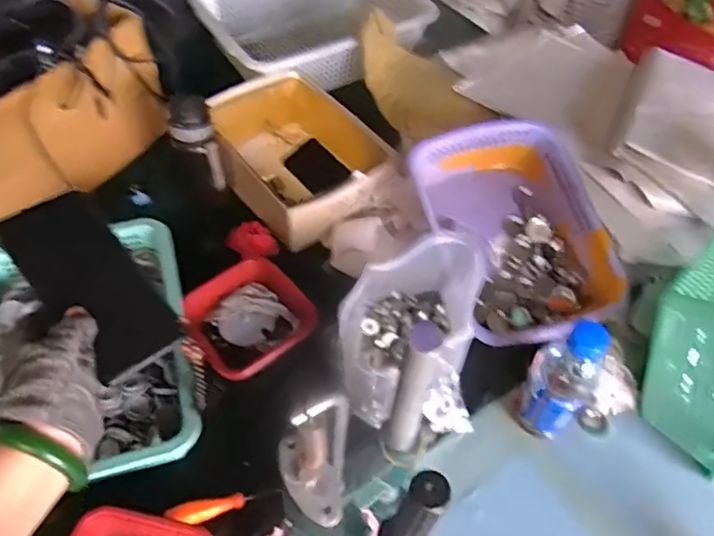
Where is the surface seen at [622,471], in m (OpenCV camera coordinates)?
(0.339, 0.260, 0.765)

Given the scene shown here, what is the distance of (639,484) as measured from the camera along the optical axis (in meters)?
0.753

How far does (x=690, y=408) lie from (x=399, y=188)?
0.525m

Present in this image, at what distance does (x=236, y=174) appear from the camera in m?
0.935

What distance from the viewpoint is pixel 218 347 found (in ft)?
2.712

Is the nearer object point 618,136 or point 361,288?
point 361,288

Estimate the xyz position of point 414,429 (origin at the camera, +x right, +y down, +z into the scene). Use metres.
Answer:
(0.052, 0.146, 0.545)

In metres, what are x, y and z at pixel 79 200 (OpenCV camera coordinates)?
(-0.232, -0.057, 0.503)

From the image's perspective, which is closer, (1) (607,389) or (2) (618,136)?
(1) (607,389)

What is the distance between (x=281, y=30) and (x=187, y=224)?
2.037ft

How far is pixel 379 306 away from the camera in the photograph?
0.767 meters

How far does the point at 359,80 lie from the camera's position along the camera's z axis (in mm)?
1133

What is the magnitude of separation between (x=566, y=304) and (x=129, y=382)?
59.5 centimetres

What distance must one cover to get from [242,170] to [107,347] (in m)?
0.451

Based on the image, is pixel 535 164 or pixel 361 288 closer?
pixel 361 288

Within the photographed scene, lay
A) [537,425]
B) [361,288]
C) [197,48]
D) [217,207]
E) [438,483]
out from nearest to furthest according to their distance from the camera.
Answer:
[438,483]
[361,288]
[537,425]
[217,207]
[197,48]

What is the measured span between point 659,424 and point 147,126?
0.960 m

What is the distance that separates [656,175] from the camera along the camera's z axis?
3.007 ft

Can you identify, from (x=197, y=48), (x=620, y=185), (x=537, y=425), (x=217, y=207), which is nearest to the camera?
(x=537, y=425)

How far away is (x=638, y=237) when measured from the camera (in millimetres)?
901

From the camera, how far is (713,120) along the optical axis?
970mm

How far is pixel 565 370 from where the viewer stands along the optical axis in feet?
2.161

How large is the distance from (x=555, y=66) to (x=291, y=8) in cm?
62.6
